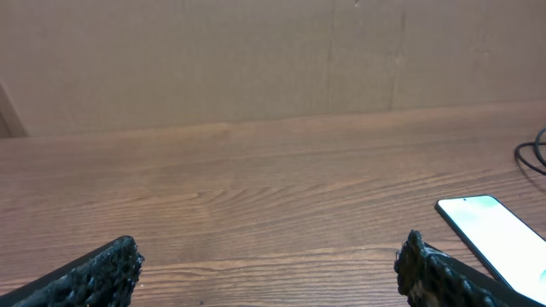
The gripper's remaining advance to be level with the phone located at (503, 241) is 14.9 centimeters.
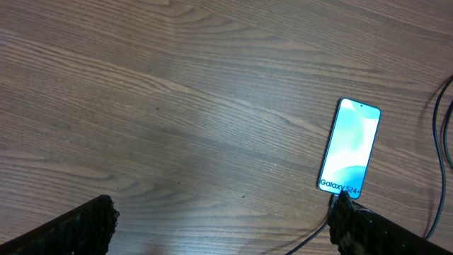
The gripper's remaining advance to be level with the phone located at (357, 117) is 27.8 centimeters.
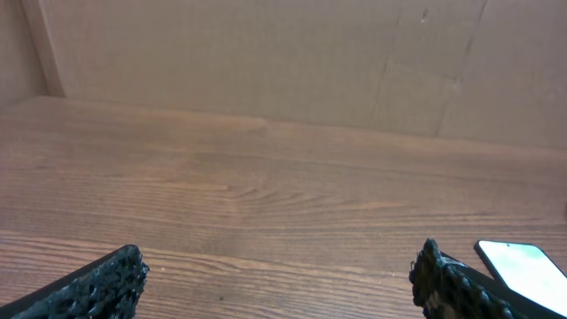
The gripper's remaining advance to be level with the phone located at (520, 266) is 15.9 centimeters.
